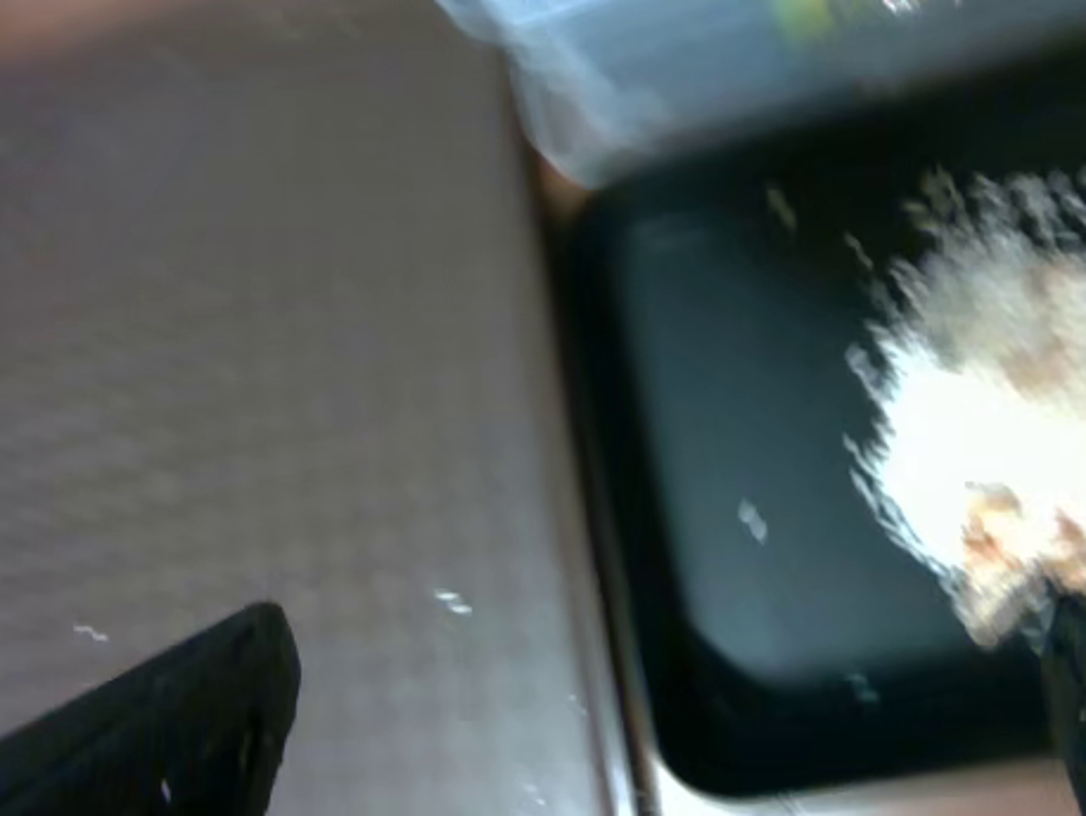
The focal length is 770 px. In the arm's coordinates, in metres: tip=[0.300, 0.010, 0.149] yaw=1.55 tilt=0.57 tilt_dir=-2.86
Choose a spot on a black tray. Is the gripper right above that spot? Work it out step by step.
Black tray: pixel (821, 681)
Where the gripper would land: (748, 547)
Gap right in the image ≈ 0.023 m
Gap up in the image ≈ -0.042 m
Image right, in the arm's axes = (cos(yaw), sin(yaw)) = (cos(1.55), sin(1.55)) = (0.021, 1.000)
Image up, in the arm's axes = (-sin(yaw), cos(yaw)) = (-1.000, 0.021)
Move = gap right × image right + gap up × image up = 0.023 × (0.021, 1.000) + (-0.042) × (-1.000, 0.021) = (0.042, 0.022) m
New position = tip + move = (0.300, 0.010) + (0.042, 0.022) = (0.342, 0.032) m
Length of the move = √(0.042² + 0.022²) = 0.047 m
Lined up (within 0.02 m)? 0.047 ≥ 0.02, so no
